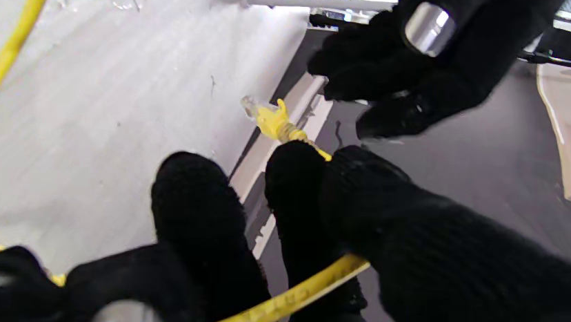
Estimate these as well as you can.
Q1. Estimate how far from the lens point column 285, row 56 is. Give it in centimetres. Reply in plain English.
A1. Point column 285, row 56 has a depth from the camera of 77.0 cm.

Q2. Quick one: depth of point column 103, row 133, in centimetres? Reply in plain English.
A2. In this image, the depth of point column 103, row 133 is roughly 24.9 cm.

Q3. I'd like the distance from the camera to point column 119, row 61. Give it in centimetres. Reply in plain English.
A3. Relative to the camera, point column 119, row 61 sits at a depth of 24.6 cm.

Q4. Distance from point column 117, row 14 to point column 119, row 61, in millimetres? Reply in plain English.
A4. As the crow flies, point column 119, row 61 to point column 117, row 14 is 29 mm.

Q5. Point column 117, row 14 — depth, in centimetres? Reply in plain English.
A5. Measured from the camera, point column 117, row 14 is 23.1 cm away.

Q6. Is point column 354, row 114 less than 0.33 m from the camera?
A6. no

